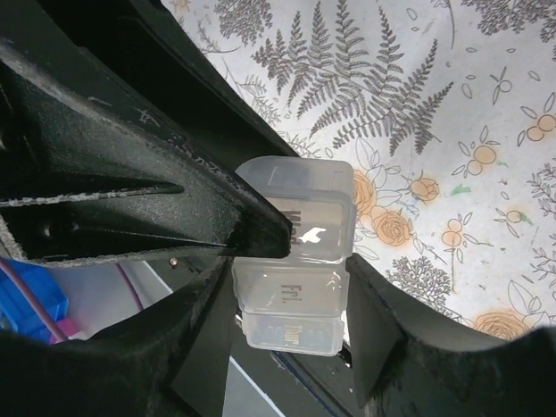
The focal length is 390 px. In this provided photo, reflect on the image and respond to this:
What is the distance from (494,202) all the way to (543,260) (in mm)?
46

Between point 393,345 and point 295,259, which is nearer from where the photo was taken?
point 393,345

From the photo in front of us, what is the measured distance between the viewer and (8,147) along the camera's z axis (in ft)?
0.344

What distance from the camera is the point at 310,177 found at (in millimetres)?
124

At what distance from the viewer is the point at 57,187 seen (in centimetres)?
11.0

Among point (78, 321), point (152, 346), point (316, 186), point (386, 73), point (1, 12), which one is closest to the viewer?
point (152, 346)

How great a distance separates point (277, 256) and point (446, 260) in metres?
0.193

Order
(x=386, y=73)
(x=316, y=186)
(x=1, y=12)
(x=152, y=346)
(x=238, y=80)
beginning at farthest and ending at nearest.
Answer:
1. (x=238, y=80)
2. (x=386, y=73)
3. (x=316, y=186)
4. (x=1, y=12)
5. (x=152, y=346)

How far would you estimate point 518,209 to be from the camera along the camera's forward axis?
23.3 cm

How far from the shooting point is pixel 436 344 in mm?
60

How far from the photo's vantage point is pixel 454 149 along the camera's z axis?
246mm

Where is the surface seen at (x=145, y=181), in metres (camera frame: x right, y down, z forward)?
(-0.037, -0.007, 0.109)

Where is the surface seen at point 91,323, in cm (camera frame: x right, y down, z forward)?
(-30.0, 18.5, 62.8)

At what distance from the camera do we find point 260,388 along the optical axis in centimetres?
42.3

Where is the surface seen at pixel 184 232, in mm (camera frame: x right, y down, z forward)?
(-29, 7, 120)

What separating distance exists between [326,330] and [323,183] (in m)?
0.061

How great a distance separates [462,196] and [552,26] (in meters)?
0.106

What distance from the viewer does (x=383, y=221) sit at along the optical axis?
0.947 feet

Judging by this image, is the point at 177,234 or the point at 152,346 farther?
the point at 177,234

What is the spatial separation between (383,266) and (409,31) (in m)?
0.168

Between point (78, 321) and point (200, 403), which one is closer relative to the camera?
point (200, 403)

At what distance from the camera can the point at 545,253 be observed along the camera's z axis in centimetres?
23.1

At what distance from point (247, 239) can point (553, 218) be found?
20.5cm
